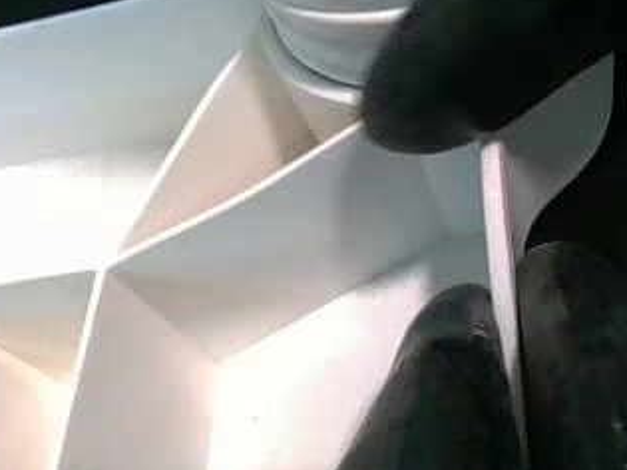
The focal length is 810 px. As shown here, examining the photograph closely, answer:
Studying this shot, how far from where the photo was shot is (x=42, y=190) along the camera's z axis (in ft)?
0.70

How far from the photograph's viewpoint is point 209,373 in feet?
0.51

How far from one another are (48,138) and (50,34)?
46 mm

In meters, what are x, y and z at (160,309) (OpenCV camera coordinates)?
(-0.027, 0.013, 0.149)

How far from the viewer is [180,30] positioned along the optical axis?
0.543 ft

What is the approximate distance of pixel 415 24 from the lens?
8.6 centimetres

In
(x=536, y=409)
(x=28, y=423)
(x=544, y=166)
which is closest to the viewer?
(x=536, y=409)

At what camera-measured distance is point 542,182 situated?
0.387ft

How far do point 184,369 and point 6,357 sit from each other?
37 millimetres

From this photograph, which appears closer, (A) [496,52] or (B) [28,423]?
(A) [496,52]

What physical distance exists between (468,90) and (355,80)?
39mm

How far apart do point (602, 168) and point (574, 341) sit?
0.08 meters

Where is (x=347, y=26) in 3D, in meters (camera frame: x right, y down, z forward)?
(0.005, -0.028, 0.107)

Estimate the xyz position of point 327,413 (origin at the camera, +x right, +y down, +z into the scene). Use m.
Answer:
(0.003, 0.031, 0.143)

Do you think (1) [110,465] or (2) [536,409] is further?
(1) [110,465]

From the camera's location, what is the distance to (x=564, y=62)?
86 millimetres

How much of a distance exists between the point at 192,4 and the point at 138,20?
1.3 cm

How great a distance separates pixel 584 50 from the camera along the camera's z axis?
85mm

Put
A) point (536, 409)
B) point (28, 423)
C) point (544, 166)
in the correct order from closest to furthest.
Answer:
point (536, 409), point (544, 166), point (28, 423)

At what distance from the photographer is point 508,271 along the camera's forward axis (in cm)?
8.9

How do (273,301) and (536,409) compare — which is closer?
(536,409)

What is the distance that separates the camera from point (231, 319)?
0.501 ft

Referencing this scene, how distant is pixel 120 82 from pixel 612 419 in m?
0.15
